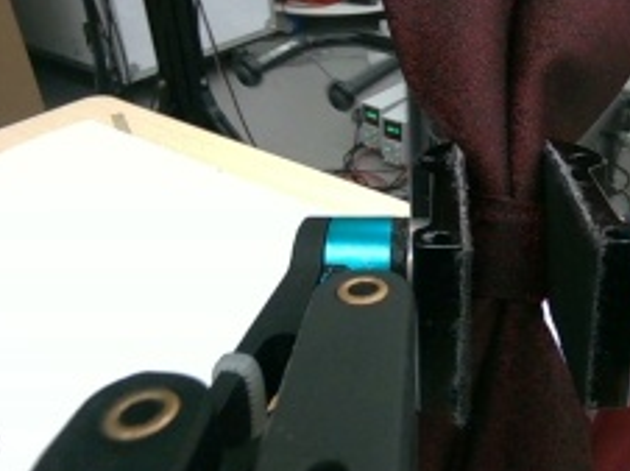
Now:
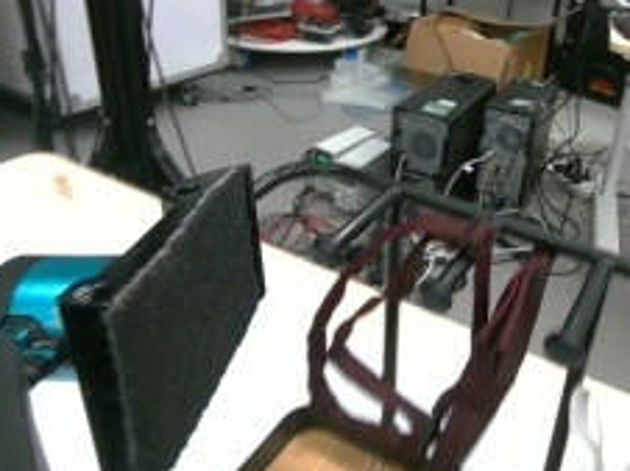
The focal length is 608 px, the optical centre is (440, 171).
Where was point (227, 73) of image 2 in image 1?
[275, 39]
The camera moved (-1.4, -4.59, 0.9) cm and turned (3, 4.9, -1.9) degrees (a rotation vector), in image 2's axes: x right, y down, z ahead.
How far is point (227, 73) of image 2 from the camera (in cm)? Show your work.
Same point in image 1: (275, 39)
Lens distortion: small
With the camera's turn undone = (275, 39) rotated by (-3, -4.9, 1.9) degrees = (224, 63)
Parallax in y = 63 - 73 = -10 px
Pixels from centre = 63 - 171 = -108 px
Depth = (focal length · move down - pixels from centre · move ahead) / parallax = (608 · (-4.59) - (-108) · 0.9) / (-10) = (-2790.72 - (-97.2)) / (-10) = -2693.52 / (-10) = 269.4 cm
